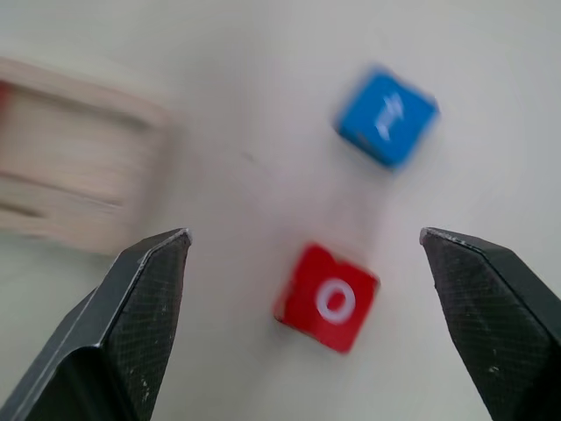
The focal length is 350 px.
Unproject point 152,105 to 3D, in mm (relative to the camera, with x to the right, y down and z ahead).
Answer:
(-48, -41, 135)

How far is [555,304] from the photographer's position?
61 mm

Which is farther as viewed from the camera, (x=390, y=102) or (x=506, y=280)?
(x=390, y=102)

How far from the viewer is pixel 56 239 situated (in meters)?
0.13

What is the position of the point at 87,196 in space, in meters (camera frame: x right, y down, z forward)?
(-0.071, -0.005, 0.128)

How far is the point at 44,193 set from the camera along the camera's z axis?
0.418 feet

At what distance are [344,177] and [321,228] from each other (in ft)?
0.07

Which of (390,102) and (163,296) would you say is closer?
(163,296)

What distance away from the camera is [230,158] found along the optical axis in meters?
0.14

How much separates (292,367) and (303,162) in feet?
0.26

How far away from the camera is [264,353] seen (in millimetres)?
128

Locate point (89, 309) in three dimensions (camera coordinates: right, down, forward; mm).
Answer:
(-34, 18, 61)

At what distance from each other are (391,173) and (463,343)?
7.5 cm

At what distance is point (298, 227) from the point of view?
0.443 feet

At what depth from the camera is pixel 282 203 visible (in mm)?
136

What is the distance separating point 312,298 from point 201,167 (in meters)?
0.07

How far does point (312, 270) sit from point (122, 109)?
96 mm

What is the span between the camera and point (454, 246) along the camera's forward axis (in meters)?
0.09

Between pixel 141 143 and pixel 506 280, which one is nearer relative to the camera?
pixel 506 280

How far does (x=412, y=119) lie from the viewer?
13.4 centimetres

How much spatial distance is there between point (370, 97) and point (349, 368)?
10.4 cm
